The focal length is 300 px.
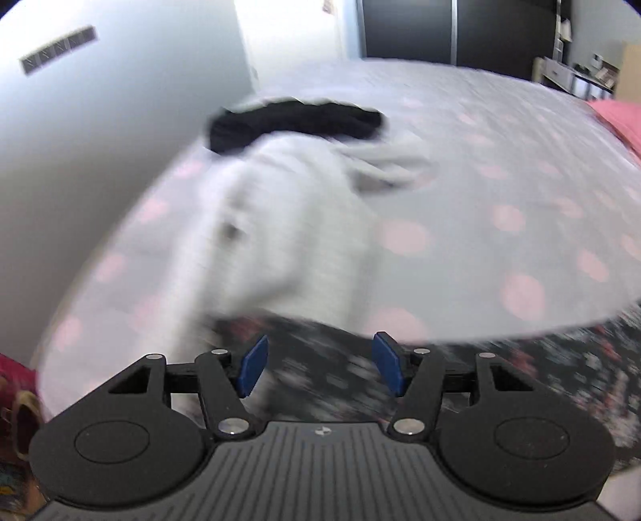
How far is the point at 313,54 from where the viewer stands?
2.019 meters

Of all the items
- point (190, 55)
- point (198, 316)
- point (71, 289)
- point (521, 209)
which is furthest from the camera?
point (190, 55)

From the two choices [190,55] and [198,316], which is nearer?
[198,316]

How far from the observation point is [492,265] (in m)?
0.350

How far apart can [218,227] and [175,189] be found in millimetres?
389

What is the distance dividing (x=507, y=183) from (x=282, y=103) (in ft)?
1.634

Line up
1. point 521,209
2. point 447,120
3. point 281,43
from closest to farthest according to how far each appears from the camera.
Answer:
point 521,209
point 447,120
point 281,43

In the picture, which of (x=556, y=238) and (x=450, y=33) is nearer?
(x=556, y=238)

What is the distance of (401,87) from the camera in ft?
2.881

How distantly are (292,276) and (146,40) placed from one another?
1.764 m

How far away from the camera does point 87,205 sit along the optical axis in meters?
1.027

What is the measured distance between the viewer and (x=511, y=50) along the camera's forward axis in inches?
60.20

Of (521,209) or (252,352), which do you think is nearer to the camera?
(252,352)

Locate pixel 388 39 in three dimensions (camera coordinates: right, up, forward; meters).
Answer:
(0.506, 1.774, 1.809)

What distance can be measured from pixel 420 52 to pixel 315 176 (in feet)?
7.540

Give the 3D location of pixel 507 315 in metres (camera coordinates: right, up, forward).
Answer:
(0.217, -0.061, 0.300)

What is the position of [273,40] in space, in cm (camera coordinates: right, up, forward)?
(-43.4, 189.2, 195.7)

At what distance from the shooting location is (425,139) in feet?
1.934

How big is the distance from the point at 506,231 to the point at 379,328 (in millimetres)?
260

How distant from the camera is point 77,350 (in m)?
0.310

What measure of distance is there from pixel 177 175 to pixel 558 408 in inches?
27.72

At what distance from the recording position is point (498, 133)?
24.41 inches

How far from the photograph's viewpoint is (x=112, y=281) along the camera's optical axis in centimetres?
39.4
